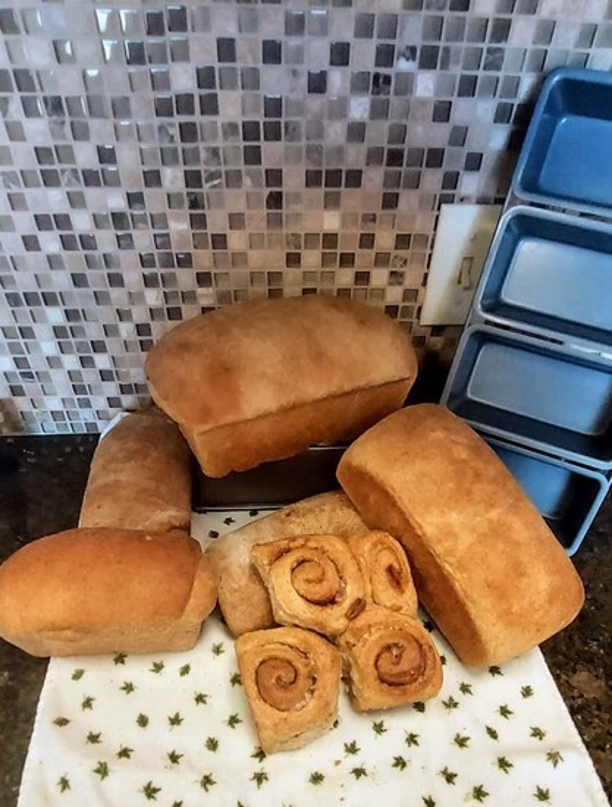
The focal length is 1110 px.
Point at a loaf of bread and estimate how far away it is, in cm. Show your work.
Location: (278, 377)
Opposite edges: (151, 395), (413, 357)
Apparent size = √((413 - 151)² + (395 - 357)²) = 265 px
Physical size ≈ 21.0 cm
Depth = focal length · physical size / apparent size = 1110 · 21.0 / 265 = 88.0 cm
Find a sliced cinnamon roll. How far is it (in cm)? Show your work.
Location: (289, 685)
Opposite edges: (279, 628), (300, 747)
Apparent size = √((300 - 279)² + (747 - 628)²) = 121 px
Physical size ≈ 8.9 cm
Depth = focal length · physical size / apparent size = 1110 · 8.9 / 121 = 81.6 cm
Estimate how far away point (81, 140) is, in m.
0.862
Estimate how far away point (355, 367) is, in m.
0.895
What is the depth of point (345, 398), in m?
0.907
